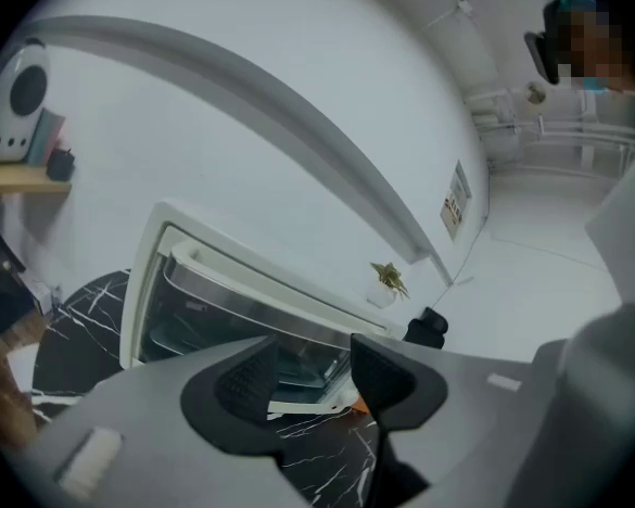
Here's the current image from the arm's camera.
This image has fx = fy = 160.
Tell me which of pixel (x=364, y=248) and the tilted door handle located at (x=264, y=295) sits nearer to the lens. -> The tilted door handle located at (x=264, y=295)
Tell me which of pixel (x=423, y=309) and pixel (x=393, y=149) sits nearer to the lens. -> Pixel (x=393, y=149)
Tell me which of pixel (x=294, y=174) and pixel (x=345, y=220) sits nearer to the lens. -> Pixel (x=294, y=174)
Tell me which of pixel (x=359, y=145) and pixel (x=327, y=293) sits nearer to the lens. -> Pixel (x=327, y=293)
